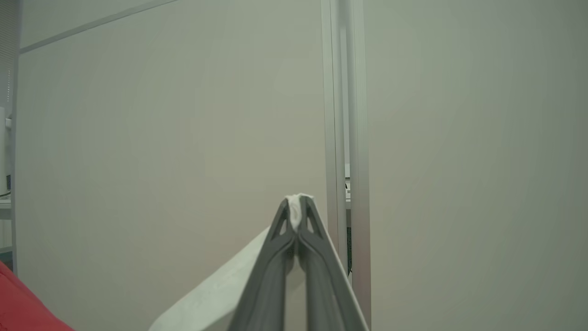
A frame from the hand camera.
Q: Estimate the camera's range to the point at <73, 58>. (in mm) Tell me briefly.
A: From the lens, the point at <73, 58> is about 502mm away.
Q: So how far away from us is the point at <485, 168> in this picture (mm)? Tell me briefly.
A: The depth of the point at <485, 168> is 359mm.
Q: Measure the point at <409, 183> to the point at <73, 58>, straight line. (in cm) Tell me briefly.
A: The actual distance between the point at <409, 183> and the point at <73, 58> is close to 74.6cm.
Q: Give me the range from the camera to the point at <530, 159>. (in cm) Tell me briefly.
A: The estimated depth of the point at <530, 159> from the camera is 33.9cm.
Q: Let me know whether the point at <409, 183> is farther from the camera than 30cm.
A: Yes.
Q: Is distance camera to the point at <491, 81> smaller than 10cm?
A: No.
